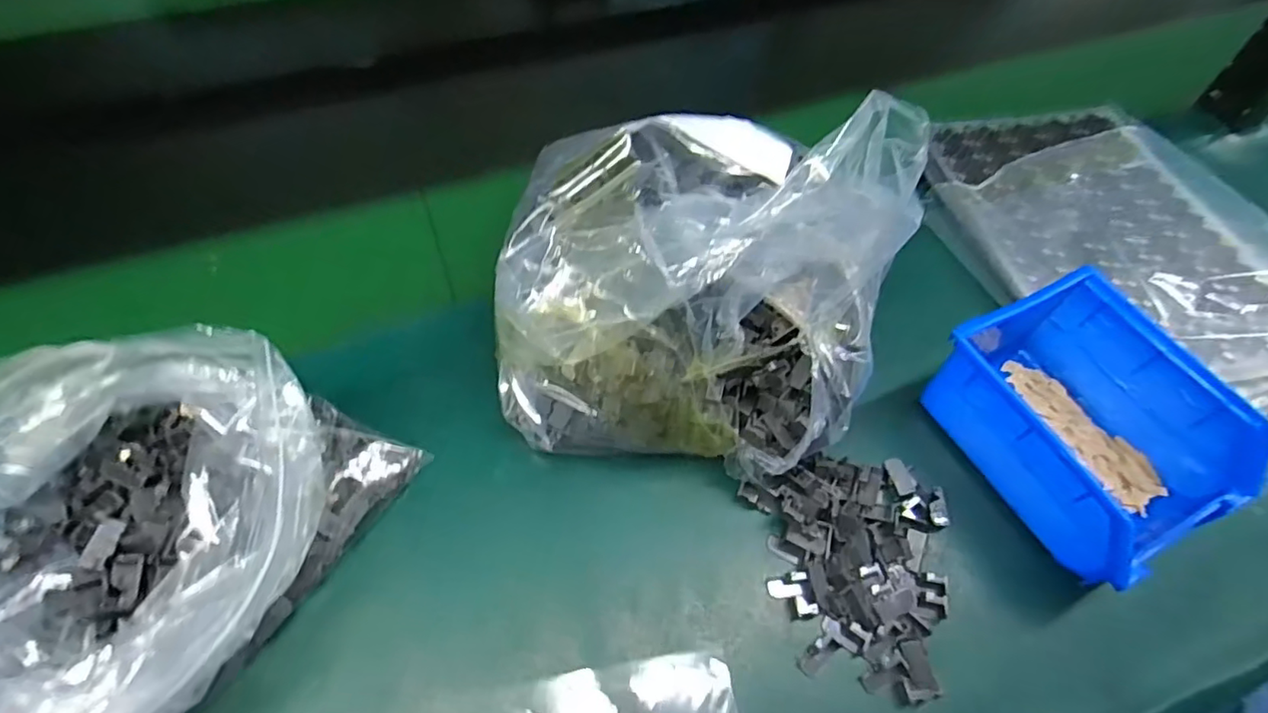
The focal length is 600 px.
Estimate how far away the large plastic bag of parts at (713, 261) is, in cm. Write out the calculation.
Opposite edges: (508, 226), (921, 223)
Physical size ≈ 21.4 cm
Apparent size = sqrt((921 - 508)^2 + (226 - 223)^2) = 413 px
Distance from the camera = focal length * physical size / apparent size = 600 * 21.4 / 413 = 31.1 cm
